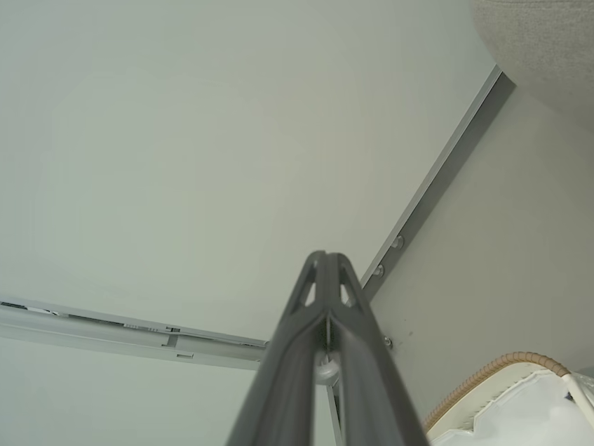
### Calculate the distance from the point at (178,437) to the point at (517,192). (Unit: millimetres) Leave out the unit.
785

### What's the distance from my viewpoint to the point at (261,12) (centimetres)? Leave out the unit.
55.4

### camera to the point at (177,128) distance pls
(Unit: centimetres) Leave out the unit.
63.7

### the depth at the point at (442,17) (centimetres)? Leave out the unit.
57.1

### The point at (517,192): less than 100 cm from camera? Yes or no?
yes

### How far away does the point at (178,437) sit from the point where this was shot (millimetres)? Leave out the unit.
661

